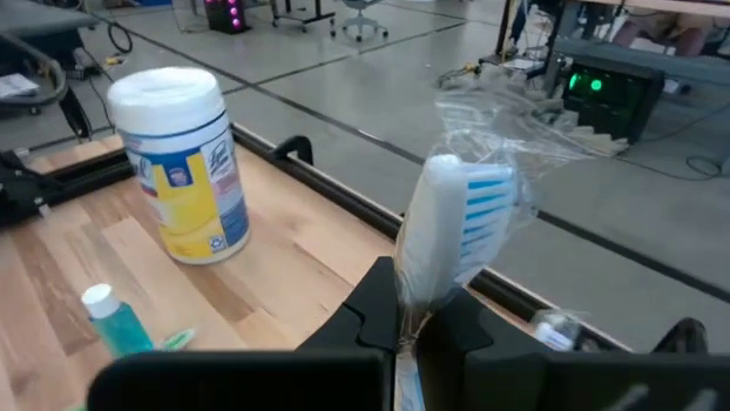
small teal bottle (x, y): (114, 324)
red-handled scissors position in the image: No red-handled scissors in this image
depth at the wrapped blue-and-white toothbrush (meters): 0.07
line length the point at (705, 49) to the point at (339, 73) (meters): 2.72
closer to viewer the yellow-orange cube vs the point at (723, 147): Yellow-orange cube not found
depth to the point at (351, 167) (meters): 2.29
